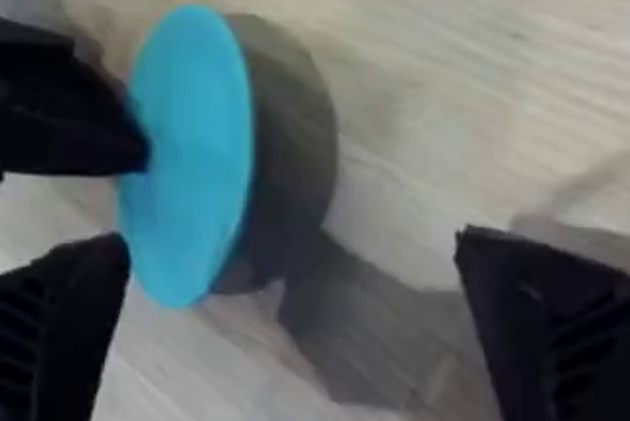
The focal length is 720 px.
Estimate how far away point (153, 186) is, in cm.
30.0
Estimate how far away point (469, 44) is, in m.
0.244
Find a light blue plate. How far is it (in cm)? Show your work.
Position in the image: (184, 200)
Opposite edges: (170, 306), (206, 9)
Size in pixels = sqrt((206 - 170)**2 + (306 - 9)**2) = 299 px
Real size ~ 11.3 cm
Depth = focal length * real size / size in pixels = 720 * 11.3 / 299 = 27.2 cm
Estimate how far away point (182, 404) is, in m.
0.309
